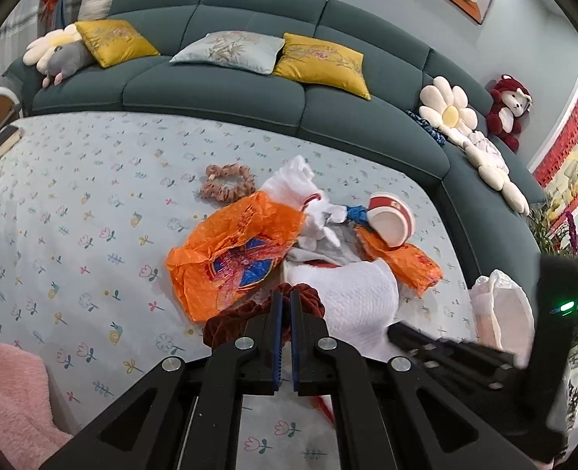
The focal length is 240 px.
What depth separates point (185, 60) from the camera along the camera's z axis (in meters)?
0.692

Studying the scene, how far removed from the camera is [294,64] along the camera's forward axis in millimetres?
818

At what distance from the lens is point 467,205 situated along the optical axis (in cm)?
73.7

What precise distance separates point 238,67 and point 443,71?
1318 millimetres

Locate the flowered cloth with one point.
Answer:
(72,200)

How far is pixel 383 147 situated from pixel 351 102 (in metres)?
0.224

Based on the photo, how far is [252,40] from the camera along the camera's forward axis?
75.6 cm

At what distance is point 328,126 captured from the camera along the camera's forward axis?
2.521 ft

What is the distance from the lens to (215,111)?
70.9 cm

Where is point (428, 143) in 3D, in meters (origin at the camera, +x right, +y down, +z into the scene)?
(0.613, -0.401, 0.857)

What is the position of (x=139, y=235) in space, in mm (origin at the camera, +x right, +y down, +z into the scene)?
(-169, 1, 231)

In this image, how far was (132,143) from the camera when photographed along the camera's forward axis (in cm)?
31.8

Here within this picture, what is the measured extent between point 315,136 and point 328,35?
0.777 meters

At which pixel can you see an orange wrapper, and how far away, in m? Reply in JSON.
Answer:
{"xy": [412, 262], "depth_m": 0.249}

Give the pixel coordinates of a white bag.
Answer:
(504, 312)

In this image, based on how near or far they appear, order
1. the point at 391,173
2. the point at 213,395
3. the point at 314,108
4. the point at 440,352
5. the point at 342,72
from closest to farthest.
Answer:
the point at 213,395 → the point at 440,352 → the point at 391,173 → the point at 314,108 → the point at 342,72

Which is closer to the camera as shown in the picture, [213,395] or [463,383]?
[213,395]

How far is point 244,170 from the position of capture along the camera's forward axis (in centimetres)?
31.8

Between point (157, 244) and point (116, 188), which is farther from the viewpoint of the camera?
point (116, 188)

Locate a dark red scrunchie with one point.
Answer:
(308, 296)

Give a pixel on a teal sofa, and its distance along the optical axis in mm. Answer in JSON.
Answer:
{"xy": [223, 88], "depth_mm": 686}

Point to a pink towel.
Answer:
(8,390)

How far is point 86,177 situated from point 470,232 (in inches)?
42.11
